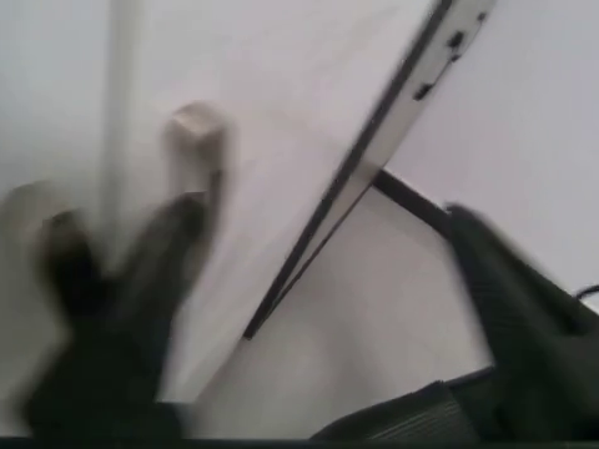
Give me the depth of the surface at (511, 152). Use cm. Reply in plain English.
From where the picture was taken, the surface at (511, 152) is about 100.1 cm away.

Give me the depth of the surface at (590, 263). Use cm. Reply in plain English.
From where the picture was taken, the surface at (590, 263) is about 101.0 cm away.

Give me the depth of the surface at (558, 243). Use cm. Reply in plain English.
From where the picture was taken, the surface at (558, 243) is about 104.1 cm away.

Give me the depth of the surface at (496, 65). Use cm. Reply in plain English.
From where the picture was taken, the surface at (496, 65) is about 90.5 cm away.

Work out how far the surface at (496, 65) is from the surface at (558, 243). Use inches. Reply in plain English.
The surface at (558, 243) lies at a distance from the surface at (496, 65) of about 19.0 in.

